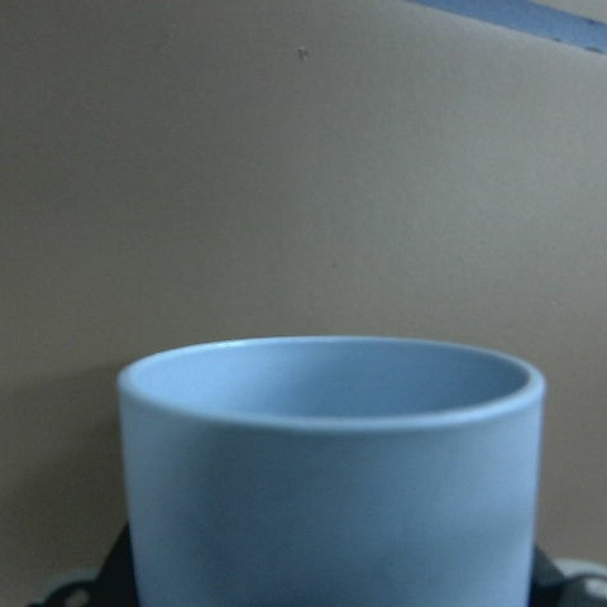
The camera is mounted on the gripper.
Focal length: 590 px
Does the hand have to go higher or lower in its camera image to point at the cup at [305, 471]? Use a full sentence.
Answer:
To be aimed dead at the cup at [305, 471], I should move in my camera view up.
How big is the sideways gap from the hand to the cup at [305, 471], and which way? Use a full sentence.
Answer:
The left/right displacement of the cup at [305, 471] relative to the tool tip is 5mm to the left.
